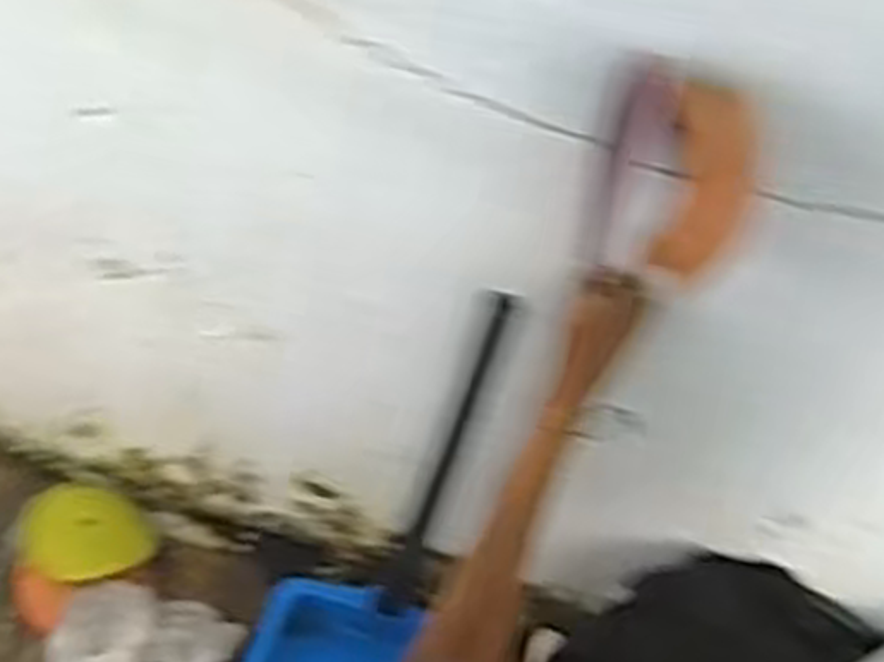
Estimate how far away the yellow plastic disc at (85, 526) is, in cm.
151.0
